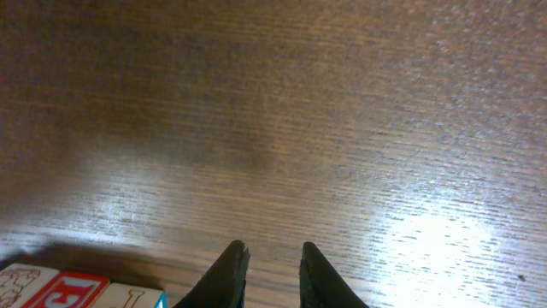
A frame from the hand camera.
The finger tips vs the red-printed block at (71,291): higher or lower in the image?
In the image, the finger tips appear higher than the red-printed block at (71,291).
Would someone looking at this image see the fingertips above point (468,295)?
Yes.
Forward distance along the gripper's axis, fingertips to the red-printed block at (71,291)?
It's 2.8cm.
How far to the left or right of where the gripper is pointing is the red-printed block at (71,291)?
That's 10.4cm left.
